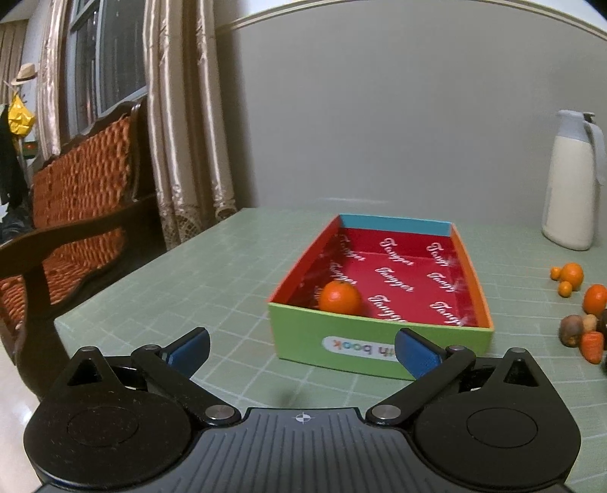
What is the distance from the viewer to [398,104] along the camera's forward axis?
52.7cm

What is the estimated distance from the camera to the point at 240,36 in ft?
1.915

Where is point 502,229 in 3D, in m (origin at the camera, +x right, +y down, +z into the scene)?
(0.410, -0.068, 0.480)

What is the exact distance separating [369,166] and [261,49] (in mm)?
426

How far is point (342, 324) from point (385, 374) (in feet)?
0.188

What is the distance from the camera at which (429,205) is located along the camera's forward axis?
590 millimetres

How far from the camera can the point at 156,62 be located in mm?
534

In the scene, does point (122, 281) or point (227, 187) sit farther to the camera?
point (227, 187)

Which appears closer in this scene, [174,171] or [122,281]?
[122,281]

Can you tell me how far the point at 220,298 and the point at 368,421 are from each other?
294 millimetres

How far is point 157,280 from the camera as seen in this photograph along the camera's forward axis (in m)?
0.380

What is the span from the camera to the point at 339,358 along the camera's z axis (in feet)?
0.685

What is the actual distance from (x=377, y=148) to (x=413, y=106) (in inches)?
5.17

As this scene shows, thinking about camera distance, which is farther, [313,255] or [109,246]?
[109,246]

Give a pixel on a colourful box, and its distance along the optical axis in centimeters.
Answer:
(379, 343), 18.9 centimeters

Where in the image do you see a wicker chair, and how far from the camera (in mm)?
[76, 212], 892 mm

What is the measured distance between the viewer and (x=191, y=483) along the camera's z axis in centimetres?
3.7

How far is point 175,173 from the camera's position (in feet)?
2.105

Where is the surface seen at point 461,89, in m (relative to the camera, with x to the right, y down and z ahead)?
(0.337, -0.366, 0.452)
